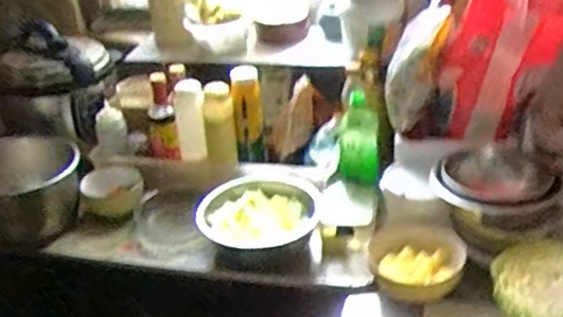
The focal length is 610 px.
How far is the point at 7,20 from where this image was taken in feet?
4.297

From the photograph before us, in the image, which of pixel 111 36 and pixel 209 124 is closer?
pixel 209 124

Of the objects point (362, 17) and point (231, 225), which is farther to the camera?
point (362, 17)

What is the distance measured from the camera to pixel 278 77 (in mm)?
1514

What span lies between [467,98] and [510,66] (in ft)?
0.310

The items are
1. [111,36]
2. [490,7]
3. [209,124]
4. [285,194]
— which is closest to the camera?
[490,7]

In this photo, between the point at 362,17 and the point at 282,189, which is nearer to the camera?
the point at 282,189

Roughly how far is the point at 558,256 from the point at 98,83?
3.561 feet

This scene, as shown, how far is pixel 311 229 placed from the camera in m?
1.098

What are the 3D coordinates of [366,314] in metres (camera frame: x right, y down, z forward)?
(0.145, 0.268, 1.056)

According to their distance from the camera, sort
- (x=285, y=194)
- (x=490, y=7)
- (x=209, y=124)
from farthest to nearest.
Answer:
(x=209, y=124), (x=285, y=194), (x=490, y=7)

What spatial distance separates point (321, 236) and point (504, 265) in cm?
33.1

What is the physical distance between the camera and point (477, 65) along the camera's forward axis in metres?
1.116

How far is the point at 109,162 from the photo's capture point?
53.43 inches

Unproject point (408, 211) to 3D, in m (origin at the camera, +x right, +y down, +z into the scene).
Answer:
(0.237, 0.099, 1.152)

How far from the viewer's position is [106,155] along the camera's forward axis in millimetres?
1362

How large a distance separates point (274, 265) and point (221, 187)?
0.197 meters

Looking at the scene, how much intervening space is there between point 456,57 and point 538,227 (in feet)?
1.086

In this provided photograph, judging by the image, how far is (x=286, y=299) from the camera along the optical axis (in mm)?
1203

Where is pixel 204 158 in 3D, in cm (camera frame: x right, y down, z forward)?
(-17.5, 0.0, 138.3)

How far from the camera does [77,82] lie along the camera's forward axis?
58.53 inches

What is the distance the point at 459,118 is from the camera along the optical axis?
3.855 feet

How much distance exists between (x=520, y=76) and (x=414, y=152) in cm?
24.2
